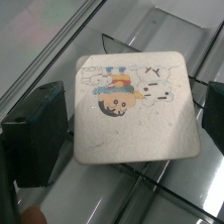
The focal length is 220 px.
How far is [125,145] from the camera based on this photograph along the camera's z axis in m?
0.092

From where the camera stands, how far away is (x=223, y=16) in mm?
164

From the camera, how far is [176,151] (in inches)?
3.52

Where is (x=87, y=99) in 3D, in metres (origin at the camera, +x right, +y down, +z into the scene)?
(-0.011, -0.006, 0.101)

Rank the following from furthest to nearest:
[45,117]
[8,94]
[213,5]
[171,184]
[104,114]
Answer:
[213,5], [8,94], [171,184], [104,114], [45,117]

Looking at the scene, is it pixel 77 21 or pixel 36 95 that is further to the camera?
pixel 77 21

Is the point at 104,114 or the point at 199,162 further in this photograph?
the point at 199,162

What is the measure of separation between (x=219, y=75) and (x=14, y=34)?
0.492ft

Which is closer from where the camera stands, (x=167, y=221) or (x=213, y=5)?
(x=167, y=221)

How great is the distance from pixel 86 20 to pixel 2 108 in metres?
0.087

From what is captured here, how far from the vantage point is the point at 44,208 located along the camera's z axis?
121mm

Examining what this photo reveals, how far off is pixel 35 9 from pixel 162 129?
5.64 inches

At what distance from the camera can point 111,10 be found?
16.9 cm

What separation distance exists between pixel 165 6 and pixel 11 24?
0.118 m

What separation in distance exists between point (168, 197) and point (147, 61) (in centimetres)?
7.4

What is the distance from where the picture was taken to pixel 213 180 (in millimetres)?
121

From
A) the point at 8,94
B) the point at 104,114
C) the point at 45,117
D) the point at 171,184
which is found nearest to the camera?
the point at 45,117

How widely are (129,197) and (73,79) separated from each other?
0.083 m

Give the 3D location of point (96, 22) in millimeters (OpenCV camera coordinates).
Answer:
(-12, -67, 166)

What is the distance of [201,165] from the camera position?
0.409 ft

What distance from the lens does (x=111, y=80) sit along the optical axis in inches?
4.10

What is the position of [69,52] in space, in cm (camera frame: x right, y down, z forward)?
(-3.0, -4.2, 15.7)

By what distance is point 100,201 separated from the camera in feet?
0.396
